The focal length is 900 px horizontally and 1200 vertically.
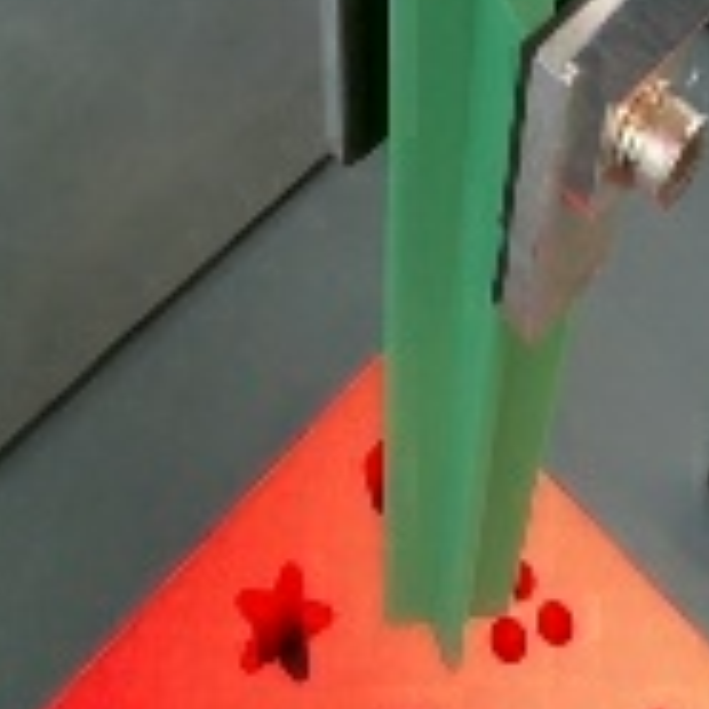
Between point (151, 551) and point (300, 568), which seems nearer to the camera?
point (300, 568)

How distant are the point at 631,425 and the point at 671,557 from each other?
57 millimetres

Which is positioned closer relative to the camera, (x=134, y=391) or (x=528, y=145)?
(x=528, y=145)

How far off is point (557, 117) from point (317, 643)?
0.26 meters

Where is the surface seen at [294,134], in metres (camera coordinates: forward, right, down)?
(0.512, -0.033, -0.093)

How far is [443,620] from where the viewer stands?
22.5cm

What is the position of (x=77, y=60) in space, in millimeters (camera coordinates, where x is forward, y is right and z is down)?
(439, -133, -106)

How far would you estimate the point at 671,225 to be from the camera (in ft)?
1.69

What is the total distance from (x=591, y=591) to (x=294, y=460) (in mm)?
129

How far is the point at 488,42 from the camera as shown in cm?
13.0

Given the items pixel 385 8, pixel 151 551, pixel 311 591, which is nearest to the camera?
pixel 385 8

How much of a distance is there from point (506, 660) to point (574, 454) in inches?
4.32

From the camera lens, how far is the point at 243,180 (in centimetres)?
49.5

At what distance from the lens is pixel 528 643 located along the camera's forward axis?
1.137ft

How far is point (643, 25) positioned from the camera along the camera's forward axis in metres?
0.11

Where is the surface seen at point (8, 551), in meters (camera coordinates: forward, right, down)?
(0.413, -0.157, 0.067)

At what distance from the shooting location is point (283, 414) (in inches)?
17.71

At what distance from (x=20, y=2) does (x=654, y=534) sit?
35.3 cm

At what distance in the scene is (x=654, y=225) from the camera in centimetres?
51.3

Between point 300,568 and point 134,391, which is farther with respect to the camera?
point 134,391

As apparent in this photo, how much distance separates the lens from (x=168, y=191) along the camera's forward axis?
0.47m

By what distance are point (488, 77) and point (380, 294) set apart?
0.35 metres

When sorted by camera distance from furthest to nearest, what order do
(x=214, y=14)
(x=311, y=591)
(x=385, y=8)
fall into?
(x=214, y=14), (x=311, y=591), (x=385, y=8)
